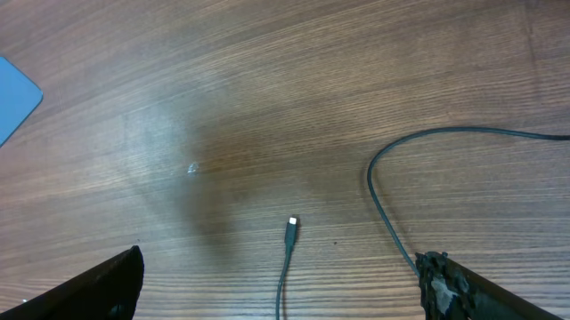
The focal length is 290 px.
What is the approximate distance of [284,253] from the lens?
32.1cm

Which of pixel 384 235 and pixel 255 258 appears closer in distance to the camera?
pixel 384 235

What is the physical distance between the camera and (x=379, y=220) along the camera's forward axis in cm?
29.3

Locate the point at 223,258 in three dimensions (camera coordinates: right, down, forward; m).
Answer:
(-0.069, 0.118, 0.344)

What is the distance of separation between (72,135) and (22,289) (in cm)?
25.3

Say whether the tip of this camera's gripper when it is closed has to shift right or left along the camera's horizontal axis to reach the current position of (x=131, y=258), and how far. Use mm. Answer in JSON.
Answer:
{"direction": "left", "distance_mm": 46}

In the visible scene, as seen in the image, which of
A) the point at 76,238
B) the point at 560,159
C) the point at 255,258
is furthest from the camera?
the point at 76,238

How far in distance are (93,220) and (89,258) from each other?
5.5 cm

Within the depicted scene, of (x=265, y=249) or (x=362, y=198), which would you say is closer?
(x=362, y=198)

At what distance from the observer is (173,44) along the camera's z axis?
1.315 ft

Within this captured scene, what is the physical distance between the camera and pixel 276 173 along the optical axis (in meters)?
0.333

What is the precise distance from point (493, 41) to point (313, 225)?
0.835ft

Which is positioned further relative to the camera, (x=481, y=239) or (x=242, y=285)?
(x=242, y=285)

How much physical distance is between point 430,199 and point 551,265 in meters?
0.106

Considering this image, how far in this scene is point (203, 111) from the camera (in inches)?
14.70

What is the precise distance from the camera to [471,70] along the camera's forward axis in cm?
27.9

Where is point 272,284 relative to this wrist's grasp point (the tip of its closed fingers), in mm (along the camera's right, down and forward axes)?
(-10, 105, 227)

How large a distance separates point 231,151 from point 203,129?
0.051m

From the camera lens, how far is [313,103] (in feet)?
1.074

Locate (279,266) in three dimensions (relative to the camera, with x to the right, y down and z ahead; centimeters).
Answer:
(-0.3, 11.9, 32.2)

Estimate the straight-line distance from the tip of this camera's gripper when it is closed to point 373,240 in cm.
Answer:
22.4

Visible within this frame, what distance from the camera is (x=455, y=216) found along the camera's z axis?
271 mm

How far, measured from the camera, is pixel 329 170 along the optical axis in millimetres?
314

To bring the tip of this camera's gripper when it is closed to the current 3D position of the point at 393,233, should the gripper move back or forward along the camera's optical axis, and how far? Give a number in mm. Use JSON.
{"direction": "forward", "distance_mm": 192}

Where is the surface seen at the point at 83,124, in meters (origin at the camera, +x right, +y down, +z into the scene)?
(-0.307, -0.053, 0.443)

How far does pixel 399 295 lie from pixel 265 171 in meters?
0.188

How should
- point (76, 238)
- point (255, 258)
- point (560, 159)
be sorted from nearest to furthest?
1. point (560, 159)
2. point (255, 258)
3. point (76, 238)
